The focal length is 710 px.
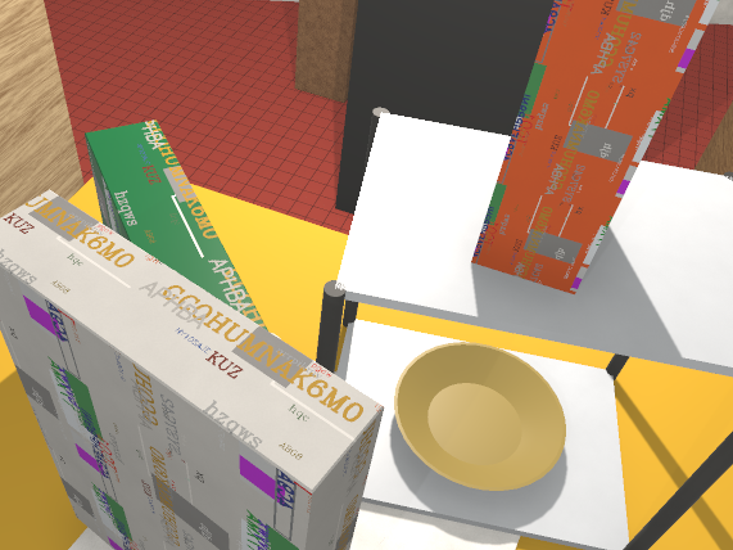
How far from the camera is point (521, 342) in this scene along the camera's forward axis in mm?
720

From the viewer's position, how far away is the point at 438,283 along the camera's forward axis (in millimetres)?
417

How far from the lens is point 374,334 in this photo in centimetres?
69.1

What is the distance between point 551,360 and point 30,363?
480mm

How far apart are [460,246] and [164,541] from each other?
0.833 feet

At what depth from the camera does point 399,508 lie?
1.886 ft

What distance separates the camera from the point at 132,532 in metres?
0.461

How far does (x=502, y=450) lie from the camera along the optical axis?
0.614 meters

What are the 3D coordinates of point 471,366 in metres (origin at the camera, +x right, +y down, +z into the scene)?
(0.097, 0.085, 0.663)

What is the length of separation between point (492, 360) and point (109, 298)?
0.425 metres

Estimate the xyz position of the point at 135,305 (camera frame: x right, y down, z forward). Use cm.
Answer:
(-10.2, 1.3, 31.3)

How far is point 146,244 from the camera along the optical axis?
1.614ft

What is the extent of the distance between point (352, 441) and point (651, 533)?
0.352 meters

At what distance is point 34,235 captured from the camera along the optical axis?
1.098 ft

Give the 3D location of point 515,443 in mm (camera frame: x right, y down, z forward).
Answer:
(129, 146, 620)

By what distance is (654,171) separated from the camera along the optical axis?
0.519 meters
